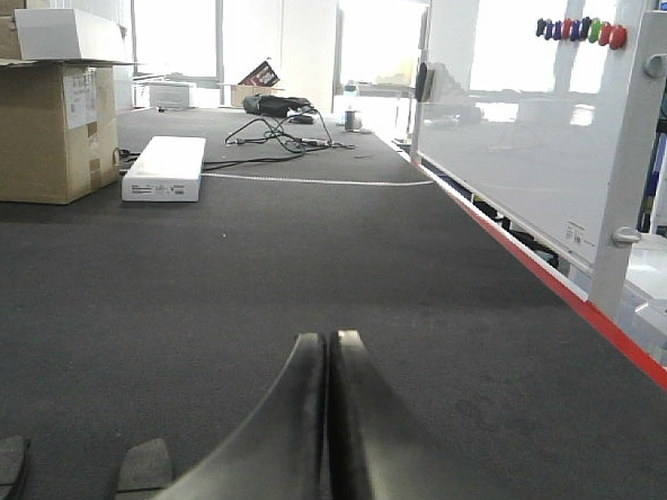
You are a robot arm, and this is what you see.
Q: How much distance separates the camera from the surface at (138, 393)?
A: 46.6 centimeters
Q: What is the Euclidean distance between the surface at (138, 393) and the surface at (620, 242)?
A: 56.7 centimeters
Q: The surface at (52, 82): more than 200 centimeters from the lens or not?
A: No
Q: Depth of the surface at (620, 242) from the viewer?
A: 68.1 centimeters
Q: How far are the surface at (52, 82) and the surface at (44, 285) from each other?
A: 43.8 centimeters
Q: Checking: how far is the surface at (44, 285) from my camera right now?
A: 66.3 centimeters
